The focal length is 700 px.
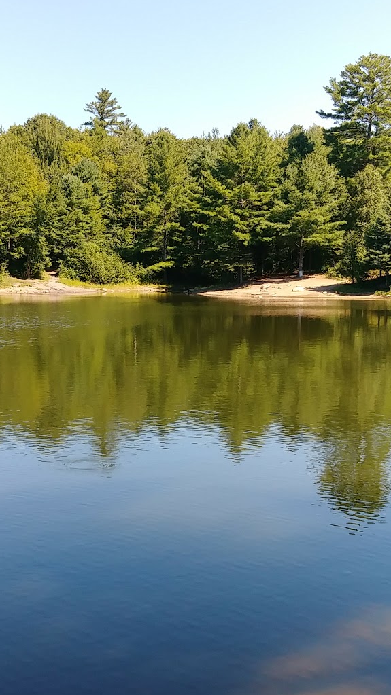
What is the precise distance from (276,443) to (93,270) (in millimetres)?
60966

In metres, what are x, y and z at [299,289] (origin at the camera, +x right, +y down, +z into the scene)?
(9.80, -5.52, 66.22)

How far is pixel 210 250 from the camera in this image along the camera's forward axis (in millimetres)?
73389

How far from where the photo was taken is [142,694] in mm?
6125

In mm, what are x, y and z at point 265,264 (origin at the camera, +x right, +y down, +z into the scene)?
(7409, -8803, 74327)

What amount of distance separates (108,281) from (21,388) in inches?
2171

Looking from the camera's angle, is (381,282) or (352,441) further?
(381,282)

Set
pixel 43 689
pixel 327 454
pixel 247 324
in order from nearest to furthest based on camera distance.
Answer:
pixel 43 689
pixel 327 454
pixel 247 324

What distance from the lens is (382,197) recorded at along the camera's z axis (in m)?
64.9

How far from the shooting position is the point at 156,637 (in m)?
7.09

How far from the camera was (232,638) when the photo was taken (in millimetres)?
7128

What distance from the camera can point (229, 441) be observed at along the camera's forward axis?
15.3 metres

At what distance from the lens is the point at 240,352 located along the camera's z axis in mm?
27303

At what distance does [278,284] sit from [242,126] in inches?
628

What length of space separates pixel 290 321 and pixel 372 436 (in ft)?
84.7

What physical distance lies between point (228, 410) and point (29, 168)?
2647 inches

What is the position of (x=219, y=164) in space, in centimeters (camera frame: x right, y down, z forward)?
(243, -1891, 7216)

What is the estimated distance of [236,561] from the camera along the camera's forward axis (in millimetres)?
9042

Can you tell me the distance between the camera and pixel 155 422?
16677mm

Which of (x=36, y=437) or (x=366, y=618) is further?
(x=36, y=437)

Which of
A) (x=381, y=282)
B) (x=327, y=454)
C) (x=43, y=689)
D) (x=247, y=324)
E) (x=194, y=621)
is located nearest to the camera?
(x=43, y=689)

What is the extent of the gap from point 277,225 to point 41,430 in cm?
5237

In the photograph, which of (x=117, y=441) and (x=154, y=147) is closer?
(x=117, y=441)
